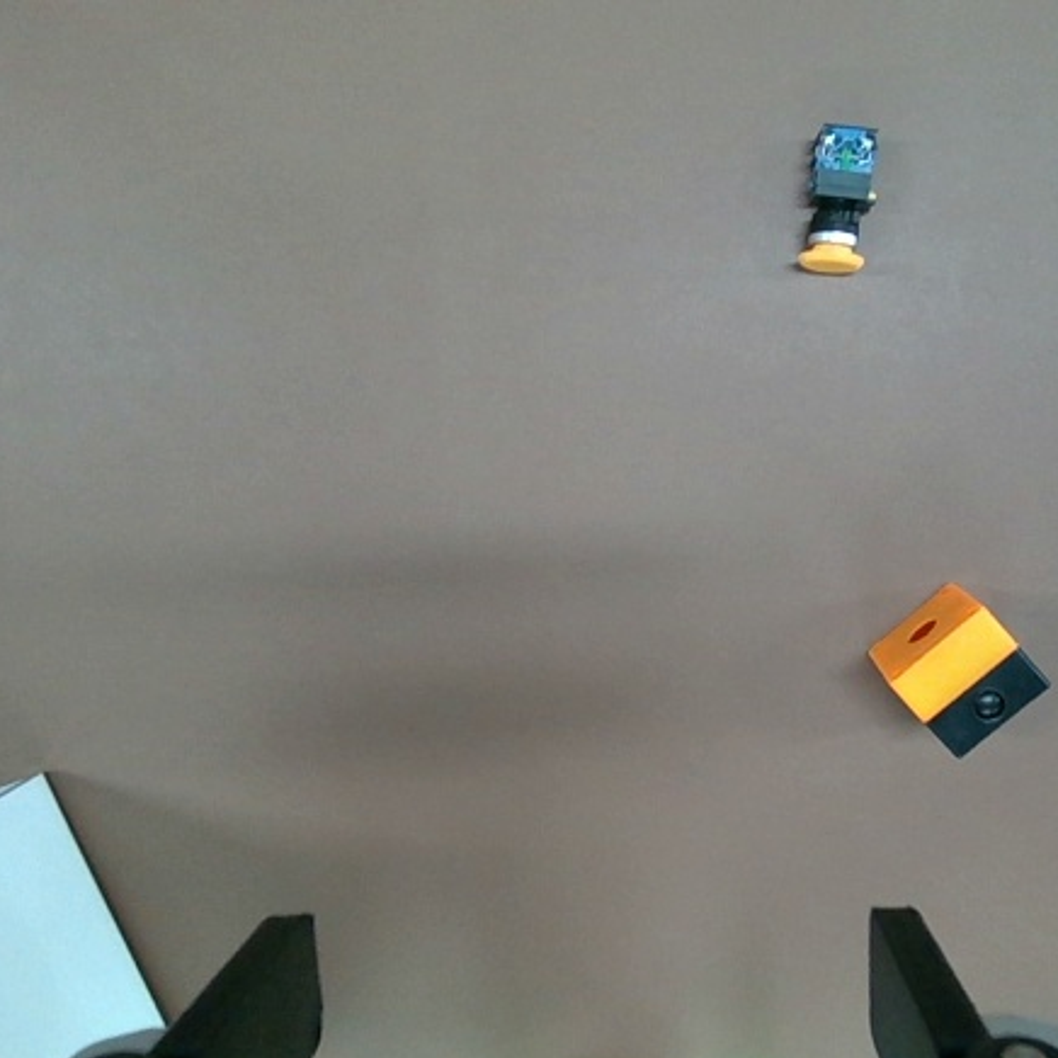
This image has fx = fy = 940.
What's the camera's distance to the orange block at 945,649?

55.2 cm

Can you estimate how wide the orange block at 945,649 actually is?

7.1 cm

